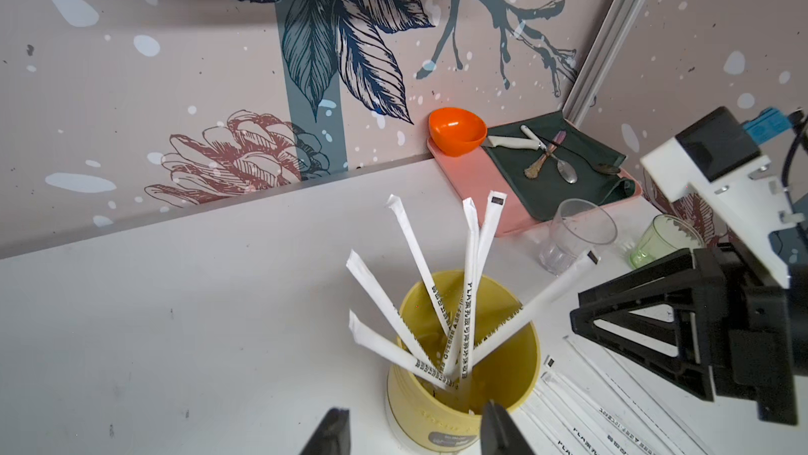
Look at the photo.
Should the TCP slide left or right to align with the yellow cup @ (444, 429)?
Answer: Right
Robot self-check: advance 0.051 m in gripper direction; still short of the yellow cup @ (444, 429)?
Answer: Yes
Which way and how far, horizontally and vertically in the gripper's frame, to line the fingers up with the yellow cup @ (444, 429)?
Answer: Right 0.021 m, down 0.156 m
